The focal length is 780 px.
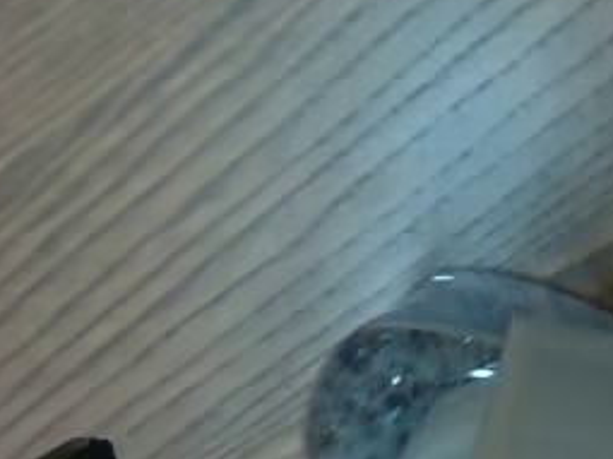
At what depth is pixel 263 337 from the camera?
0.247 meters

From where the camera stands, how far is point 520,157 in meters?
0.221

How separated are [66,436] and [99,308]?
0.142 feet

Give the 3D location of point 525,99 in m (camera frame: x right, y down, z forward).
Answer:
(0.064, -0.038, 0.220)

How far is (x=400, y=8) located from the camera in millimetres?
229

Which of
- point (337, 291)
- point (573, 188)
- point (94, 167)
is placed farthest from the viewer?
point (94, 167)

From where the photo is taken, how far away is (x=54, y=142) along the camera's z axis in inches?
10.45

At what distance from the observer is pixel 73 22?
261 mm

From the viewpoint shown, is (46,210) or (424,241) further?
(46,210)

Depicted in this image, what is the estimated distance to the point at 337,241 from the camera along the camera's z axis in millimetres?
239

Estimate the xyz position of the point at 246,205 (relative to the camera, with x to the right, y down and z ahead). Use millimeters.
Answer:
(-17, -8, 247)

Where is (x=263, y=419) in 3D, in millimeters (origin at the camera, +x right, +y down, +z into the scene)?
(-12, 59, 249)

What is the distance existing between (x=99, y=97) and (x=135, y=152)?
2.2 cm

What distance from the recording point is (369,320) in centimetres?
23.7

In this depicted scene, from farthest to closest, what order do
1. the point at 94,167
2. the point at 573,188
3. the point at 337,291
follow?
the point at 94,167
the point at 337,291
the point at 573,188

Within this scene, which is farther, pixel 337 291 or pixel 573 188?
pixel 337 291

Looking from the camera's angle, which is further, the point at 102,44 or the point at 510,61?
the point at 102,44

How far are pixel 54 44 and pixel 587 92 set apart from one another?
0.555 feet

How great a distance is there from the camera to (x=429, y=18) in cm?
22.7

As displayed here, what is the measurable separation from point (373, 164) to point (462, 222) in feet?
0.105

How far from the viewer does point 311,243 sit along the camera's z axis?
241 mm

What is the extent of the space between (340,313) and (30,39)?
0.135m

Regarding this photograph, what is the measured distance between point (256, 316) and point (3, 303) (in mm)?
87
